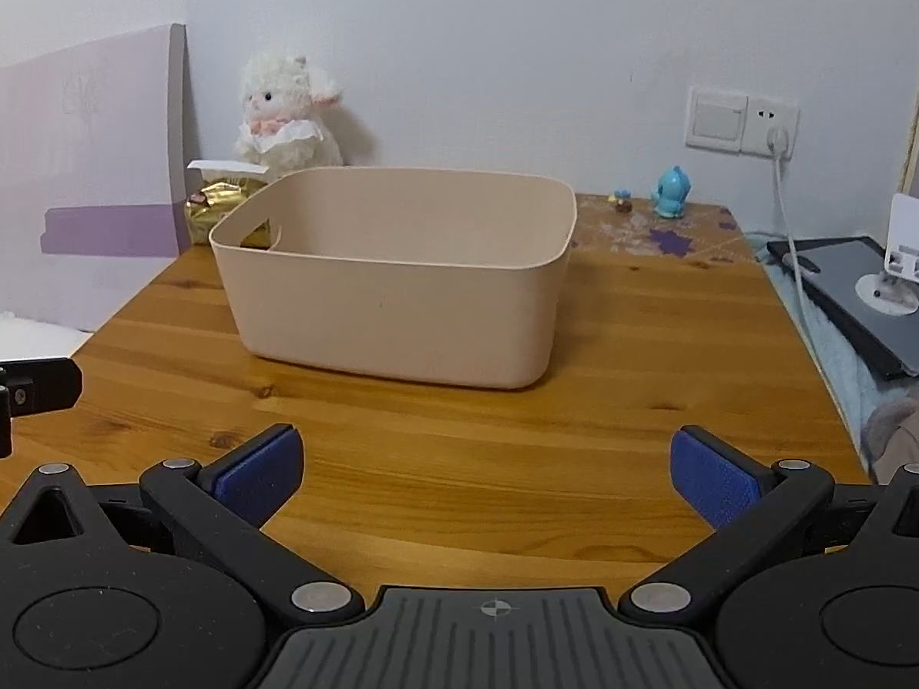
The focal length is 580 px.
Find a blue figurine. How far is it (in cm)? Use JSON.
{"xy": [672, 188], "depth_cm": 74.8}
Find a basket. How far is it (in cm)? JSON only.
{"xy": [397, 272], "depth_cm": 39.0}
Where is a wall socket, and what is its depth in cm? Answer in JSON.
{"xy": [766, 112], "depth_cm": 74.7}
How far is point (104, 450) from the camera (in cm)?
37.0
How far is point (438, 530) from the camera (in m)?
0.336
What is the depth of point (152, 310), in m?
0.552
